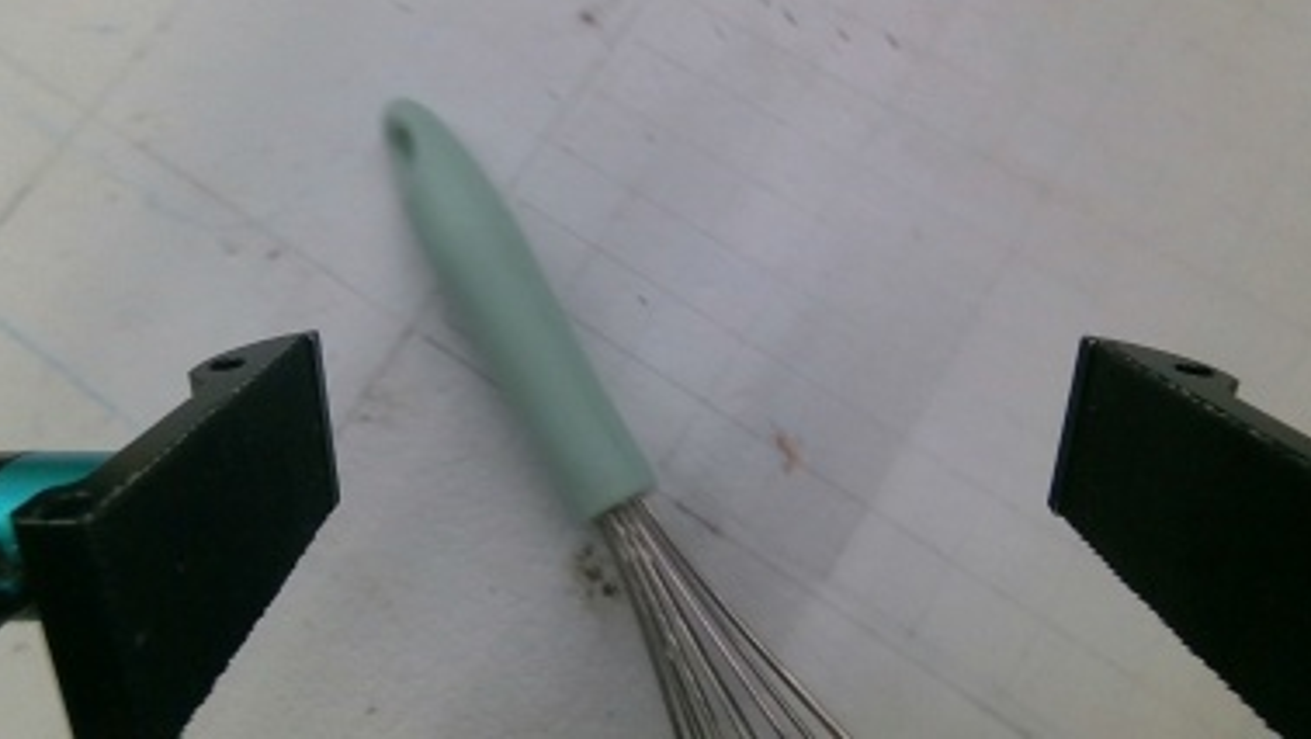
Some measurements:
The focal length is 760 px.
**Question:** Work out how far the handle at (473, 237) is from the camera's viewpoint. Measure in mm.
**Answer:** approximately 202 mm

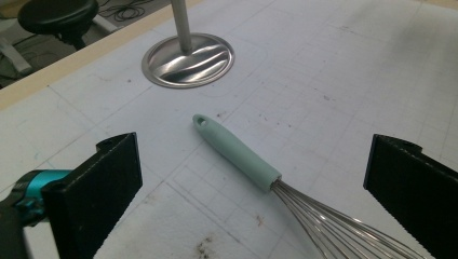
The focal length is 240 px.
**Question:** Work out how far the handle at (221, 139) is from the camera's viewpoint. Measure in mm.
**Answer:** approximately 251 mm

